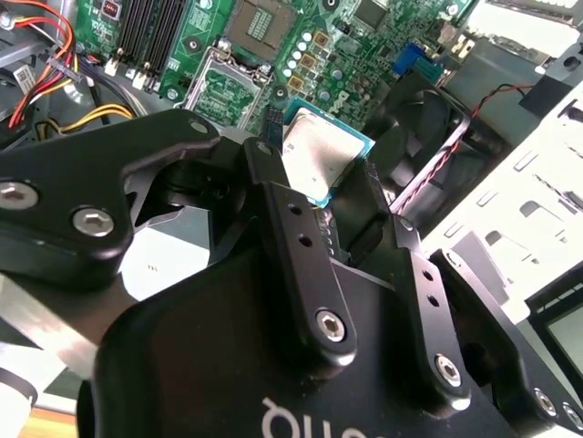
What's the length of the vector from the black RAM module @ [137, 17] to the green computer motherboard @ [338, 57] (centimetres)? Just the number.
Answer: 14.9
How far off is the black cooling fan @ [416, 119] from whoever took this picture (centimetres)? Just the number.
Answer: 21.4
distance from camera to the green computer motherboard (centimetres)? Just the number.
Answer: 27.7
